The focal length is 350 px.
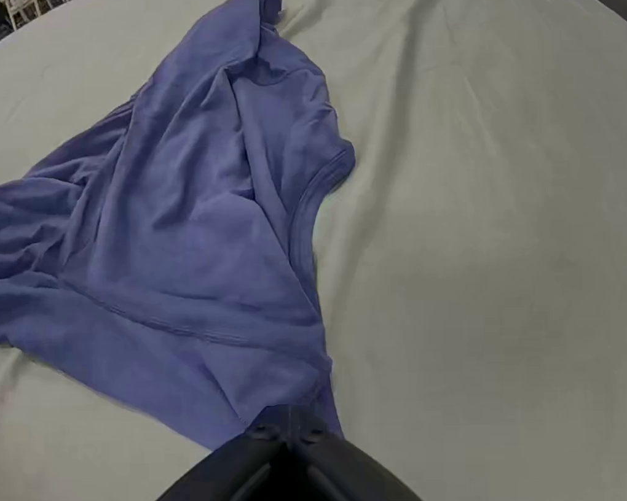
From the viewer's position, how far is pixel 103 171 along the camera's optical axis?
0.818 ft

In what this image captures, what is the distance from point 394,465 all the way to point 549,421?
8.5 cm

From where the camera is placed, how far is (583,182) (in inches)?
8.39

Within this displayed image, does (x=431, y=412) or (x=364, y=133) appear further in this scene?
(x=364, y=133)

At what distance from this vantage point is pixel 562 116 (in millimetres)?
252

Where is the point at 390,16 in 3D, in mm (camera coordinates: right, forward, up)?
(97, 360, 284)

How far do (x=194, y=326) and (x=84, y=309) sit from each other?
0.08m

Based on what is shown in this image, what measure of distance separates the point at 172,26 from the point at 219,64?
0.783 ft

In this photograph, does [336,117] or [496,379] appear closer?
[496,379]

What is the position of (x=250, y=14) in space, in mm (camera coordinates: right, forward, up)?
(-65, 330, 264)

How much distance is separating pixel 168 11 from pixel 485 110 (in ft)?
1.76

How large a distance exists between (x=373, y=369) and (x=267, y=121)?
0.633 feet

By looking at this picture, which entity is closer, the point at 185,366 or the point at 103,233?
the point at 185,366

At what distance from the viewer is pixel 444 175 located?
0.22 metres

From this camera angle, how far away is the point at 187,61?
30.4cm

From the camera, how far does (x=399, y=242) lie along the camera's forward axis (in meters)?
0.20

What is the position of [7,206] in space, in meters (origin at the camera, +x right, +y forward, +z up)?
(-0.279, 0.237, 0.044)

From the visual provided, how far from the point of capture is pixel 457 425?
14.6cm

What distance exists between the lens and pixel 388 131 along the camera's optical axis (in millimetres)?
249

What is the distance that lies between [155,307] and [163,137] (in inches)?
5.97

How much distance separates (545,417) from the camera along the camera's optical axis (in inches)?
5.54

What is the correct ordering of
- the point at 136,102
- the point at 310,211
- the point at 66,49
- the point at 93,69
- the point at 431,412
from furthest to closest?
the point at 66,49 > the point at 93,69 > the point at 136,102 > the point at 310,211 > the point at 431,412

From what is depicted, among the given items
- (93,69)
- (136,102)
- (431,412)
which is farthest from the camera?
(93,69)
